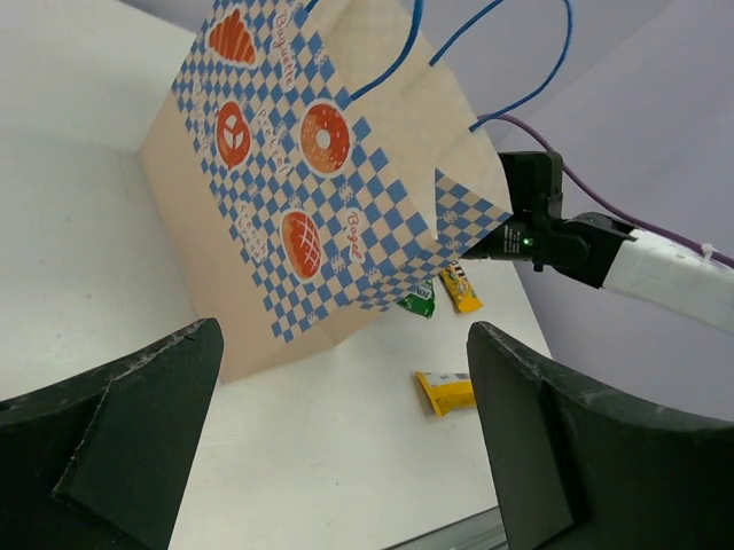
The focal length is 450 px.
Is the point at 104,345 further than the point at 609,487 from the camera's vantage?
Yes

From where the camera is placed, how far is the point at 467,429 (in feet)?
1.996

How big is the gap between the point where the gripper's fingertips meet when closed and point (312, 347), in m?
0.345

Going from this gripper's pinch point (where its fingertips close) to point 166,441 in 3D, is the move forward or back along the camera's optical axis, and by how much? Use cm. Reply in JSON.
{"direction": "back", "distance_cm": 4.0}

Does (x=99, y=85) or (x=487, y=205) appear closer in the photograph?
(x=487, y=205)

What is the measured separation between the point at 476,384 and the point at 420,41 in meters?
0.364

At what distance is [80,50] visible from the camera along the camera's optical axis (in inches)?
20.23

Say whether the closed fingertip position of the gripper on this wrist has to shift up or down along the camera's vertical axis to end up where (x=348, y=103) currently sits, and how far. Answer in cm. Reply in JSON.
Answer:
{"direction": "up", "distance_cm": 12.7}

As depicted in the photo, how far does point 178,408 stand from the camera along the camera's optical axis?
0.116 metres

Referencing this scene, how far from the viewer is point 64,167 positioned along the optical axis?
438 millimetres

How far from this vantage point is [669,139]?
30.42 inches

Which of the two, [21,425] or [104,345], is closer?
[21,425]

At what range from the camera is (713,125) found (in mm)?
726

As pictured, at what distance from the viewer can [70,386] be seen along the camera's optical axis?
88 millimetres

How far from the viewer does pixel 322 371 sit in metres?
0.511

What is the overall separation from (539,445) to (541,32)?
0.890 metres

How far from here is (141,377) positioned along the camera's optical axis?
0.318 ft

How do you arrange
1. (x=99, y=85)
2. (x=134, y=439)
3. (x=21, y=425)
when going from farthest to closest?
(x=99, y=85) → (x=134, y=439) → (x=21, y=425)

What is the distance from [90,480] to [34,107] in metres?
0.508

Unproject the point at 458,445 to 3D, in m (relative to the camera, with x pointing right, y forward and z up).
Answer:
(0.130, 0.584, -0.216)

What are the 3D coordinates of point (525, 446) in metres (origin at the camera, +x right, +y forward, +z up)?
(0.037, 0.098, -0.036)

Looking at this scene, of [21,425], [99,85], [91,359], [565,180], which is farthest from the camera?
[565,180]

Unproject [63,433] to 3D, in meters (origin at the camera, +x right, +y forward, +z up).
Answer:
(-0.048, 0.072, -0.025)

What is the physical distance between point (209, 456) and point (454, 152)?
346 mm

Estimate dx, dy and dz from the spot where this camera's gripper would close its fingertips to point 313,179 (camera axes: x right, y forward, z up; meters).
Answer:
(-0.026, 0.167, 0.087)

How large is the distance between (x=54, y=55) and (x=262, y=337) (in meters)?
0.403

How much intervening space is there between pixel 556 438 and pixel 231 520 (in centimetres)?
37.8
